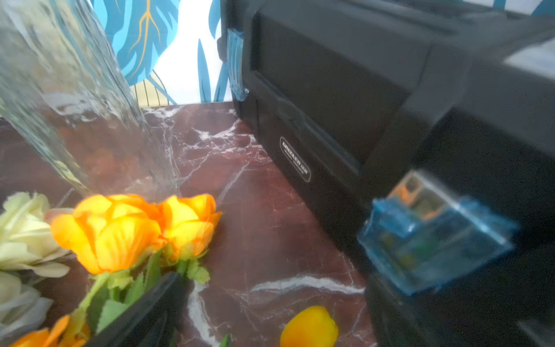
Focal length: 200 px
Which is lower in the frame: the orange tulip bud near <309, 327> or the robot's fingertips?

the orange tulip bud near <309, 327>

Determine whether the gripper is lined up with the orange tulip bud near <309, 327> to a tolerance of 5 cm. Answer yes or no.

no

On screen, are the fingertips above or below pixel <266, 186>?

below

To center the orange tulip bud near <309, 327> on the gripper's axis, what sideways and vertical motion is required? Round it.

3 cm to the right, then 8 cm down

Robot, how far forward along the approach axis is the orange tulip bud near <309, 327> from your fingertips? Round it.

2 cm

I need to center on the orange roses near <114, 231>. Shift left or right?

left

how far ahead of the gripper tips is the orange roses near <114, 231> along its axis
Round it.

5 cm

